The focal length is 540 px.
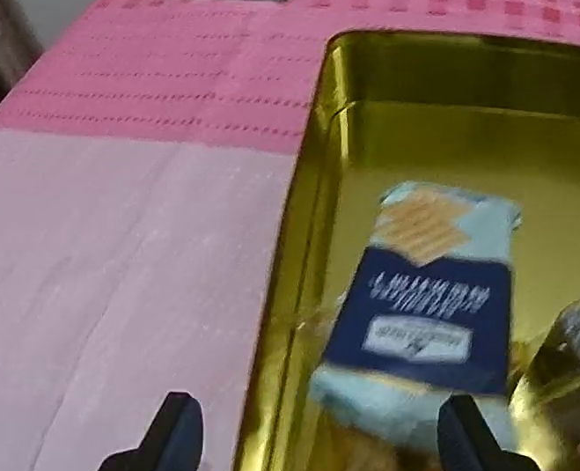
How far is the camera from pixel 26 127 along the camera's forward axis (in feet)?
1.035

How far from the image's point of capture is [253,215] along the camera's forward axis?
0.247 meters

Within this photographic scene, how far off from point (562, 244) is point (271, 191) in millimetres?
135

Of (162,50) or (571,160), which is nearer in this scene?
(571,160)

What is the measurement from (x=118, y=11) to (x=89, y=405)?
0.302 meters

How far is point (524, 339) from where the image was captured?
0.628ft

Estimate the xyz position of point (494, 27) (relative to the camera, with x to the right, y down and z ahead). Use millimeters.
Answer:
(127, -132, 305)

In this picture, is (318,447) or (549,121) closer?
(318,447)

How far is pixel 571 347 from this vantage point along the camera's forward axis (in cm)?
15.3

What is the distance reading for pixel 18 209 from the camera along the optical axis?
0.902ft

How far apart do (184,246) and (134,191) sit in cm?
4.8

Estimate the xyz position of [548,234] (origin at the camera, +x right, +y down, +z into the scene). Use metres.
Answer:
(0.112, -0.001, 0.216)

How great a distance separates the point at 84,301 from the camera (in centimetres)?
23.4

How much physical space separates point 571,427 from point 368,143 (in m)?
0.168

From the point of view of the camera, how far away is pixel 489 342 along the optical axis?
0.148 metres

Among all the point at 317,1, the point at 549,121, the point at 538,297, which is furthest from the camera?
the point at 317,1

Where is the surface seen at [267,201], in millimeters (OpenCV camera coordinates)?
(-10, -16, 250)

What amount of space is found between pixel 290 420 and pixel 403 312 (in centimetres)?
5.1

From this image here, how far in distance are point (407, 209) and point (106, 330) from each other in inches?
5.37

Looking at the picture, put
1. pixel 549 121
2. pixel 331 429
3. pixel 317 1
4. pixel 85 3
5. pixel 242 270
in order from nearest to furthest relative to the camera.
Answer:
pixel 331 429 < pixel 242 270 < pixel 549 121 < pixel 317 1 < pixel 85 3

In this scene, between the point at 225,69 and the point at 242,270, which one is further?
the point at 225,69

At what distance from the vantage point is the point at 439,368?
14.2 centimetres

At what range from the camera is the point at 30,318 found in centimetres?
23.3
